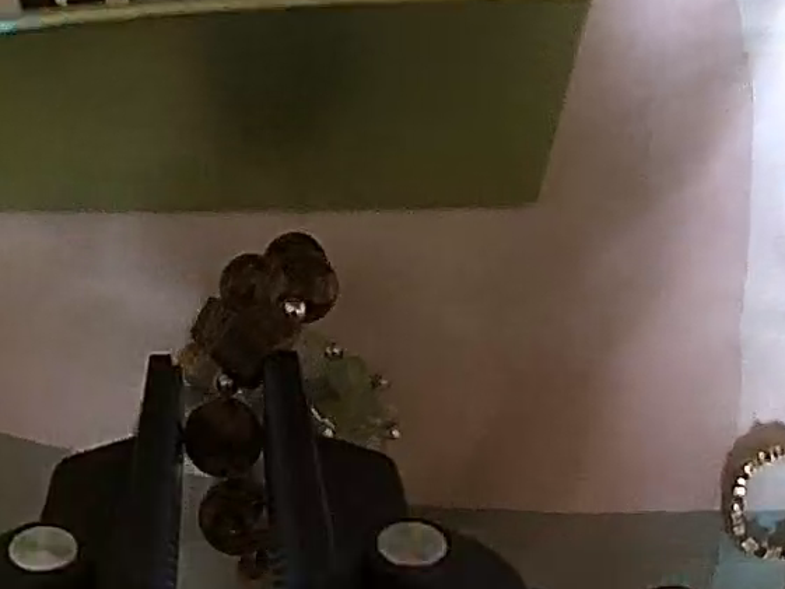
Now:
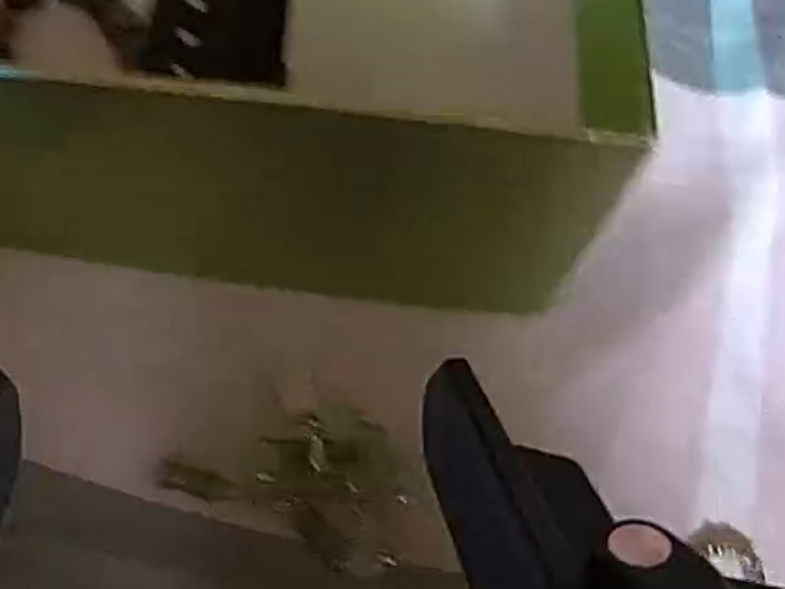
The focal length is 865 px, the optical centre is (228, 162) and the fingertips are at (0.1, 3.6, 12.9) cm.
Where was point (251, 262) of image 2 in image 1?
[194, 191]
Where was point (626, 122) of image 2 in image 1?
out of view
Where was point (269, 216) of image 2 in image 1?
[199, 136]
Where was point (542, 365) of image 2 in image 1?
[546, 262]
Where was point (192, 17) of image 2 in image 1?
out of view
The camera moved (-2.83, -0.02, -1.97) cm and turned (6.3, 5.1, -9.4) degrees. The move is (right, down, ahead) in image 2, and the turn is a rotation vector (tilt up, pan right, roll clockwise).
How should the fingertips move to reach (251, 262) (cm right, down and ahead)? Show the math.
In image 1: (194, 191)
Lens distortion: small
Corrected for the turn = (194, 191) rotated by (-6.3, -5.1, 9.4) degrees = (104, 275)
Disparity in x = 104 - 251 = -147 px
Pixels from centre = 104 - 228 = -124 px
Depth = (focal length * move right - pixels from centre * move ahead) / disparity = (865 * (-2.83) - (-124) * (-1.97)) / (-147) = (-2447.95 - 244.28) / (-147) = -2692.23 / (-147) = 18.3 cm
Right of the camera = (x - centre x) * depth / focal length = (251 - 228) * 18.3 / 865 = 0.5 cm
Down from the camera = (y - centre y) * depth / focal length = (262 - 162) * 18.3 / 865 = 2.1 cm
From the fingertips = (right, down, depth) - fingertips = (0.5, 2.1, 18.3) - (0.1, 3.6, 12.9) = (0.4, -1.5, 5.4) cm
Between the fingers? no
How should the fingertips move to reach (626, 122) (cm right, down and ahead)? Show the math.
In image 1: out of view, so can't triangulate
Depth by eye: about 13.4 cm
Right of the camera: about 6.7 cm
Down from the camera: about -0.7 cm
From the fingertips = (right, down, depth) - fingertips = (6.7, -0.7, 13.4) - (0.1, 3.6, 12.9) = (6.6, -4.3, 0.5) cm
Between the fingers? no
